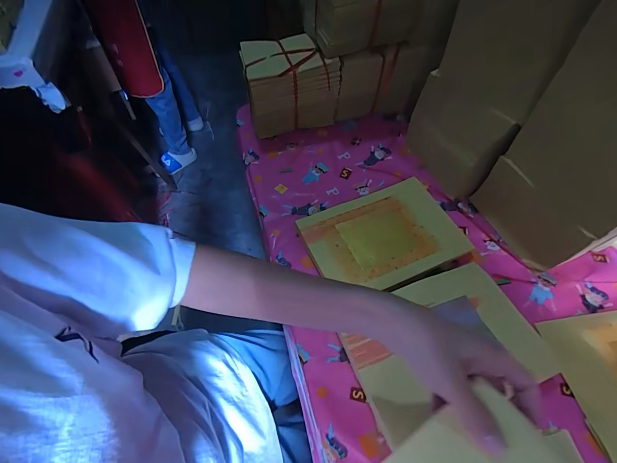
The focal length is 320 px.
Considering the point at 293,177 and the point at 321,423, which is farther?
the point at 293,177

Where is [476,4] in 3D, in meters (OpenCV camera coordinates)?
(0.212, -0.290, 0.429)

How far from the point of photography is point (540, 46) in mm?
413

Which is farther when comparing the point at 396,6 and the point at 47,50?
the point at 47,50

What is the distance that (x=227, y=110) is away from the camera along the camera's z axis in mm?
1747

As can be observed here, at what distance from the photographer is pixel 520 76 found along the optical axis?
0.451 meters

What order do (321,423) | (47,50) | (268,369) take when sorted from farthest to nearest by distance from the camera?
(47,50) > (268,369) > (321,423)

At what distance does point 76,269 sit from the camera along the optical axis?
0.237m

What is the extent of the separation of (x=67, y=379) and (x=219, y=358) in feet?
1.192

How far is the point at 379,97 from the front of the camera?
0.652 m

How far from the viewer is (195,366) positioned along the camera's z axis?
51.4 cm

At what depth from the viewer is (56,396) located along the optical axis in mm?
192

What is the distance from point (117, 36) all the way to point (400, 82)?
45.98 inches

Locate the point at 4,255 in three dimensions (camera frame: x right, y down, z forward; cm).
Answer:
(-19.9, 1.6, 20.1)

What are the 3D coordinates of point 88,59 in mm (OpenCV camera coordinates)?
(-809, -630, 1146)

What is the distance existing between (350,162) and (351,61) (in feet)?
0.566

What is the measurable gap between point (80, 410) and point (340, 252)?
1.191ft

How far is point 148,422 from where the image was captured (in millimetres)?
303

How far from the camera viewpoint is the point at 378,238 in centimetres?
50.2

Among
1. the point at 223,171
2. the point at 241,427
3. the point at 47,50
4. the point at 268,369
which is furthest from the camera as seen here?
the point at 223,171

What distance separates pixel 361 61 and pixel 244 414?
632 mm

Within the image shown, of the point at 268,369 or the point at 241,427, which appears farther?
the point at 268,369

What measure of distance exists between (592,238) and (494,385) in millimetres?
261
